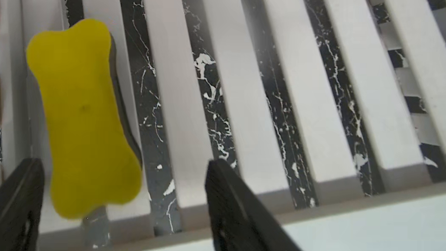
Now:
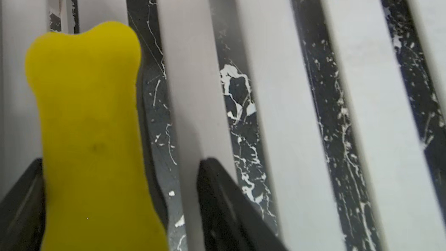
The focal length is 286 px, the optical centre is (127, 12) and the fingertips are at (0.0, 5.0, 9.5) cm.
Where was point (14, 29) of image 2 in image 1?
[32, 20]
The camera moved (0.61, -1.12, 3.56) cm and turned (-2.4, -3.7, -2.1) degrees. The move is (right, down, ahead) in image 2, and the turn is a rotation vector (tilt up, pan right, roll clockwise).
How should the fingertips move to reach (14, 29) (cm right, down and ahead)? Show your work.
Same point in image 1: (32, 20)
Lens distortion: small
Corrected for the turn = (32, 20) rotated by (2.4, 3.7, 2.1) degrees = (52, 5)
Parallax in x = 52 - 14 = 38 px
Pixels from centre = 52 - 127 = -75 px
Depth = (focal length * move right - pixels from centre * move ahead) / parallax = (286 * 0.61 - (-75) * 3.56) / 38 = (174.46 - (-267)) / 38 = 441.46 / 38 = 11.6 cm
Right of the camera = (x - centre x) * depth / focal length = (14 - 127) * 11.6 / 286 = -4.6 cm
Down from the camera = (y - centre y) * depth / focal length = (29 - 12) * 11.6 / 286 = 0.7 cm
Offset = (right, down, depth) - fingertips = (-4.6, 0.7, 11.6) - (0.0, 5.0, 9.5) = (-4.6, -4.3, 2.1) cm
Would closing now pinch that exact spot? no
